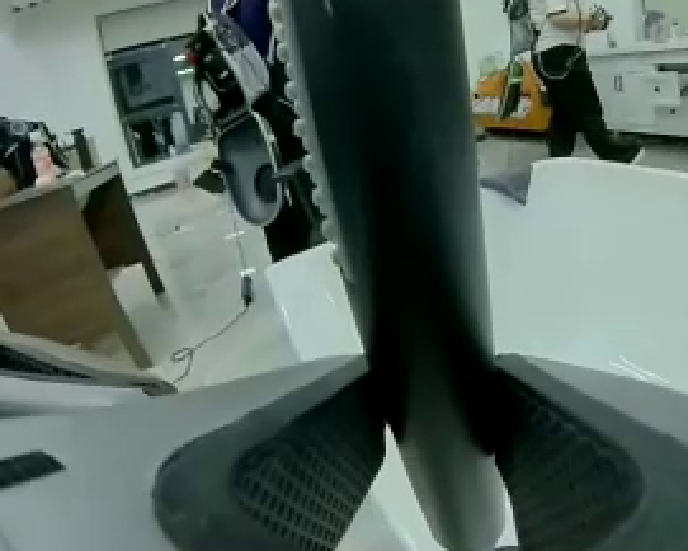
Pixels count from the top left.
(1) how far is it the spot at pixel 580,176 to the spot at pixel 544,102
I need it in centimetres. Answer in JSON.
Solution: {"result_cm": 251}
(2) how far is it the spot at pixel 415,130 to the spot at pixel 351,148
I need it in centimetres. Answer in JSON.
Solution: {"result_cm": 1}
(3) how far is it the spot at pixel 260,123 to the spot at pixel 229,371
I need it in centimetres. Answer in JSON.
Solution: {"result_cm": 94}
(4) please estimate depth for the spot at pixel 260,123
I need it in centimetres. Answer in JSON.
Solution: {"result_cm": 142}
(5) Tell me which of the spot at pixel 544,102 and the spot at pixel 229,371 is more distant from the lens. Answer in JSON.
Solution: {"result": "spot at pixel 544,102"}
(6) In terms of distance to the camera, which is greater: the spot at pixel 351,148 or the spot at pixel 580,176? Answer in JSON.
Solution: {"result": "spot at pixel 580,176"}
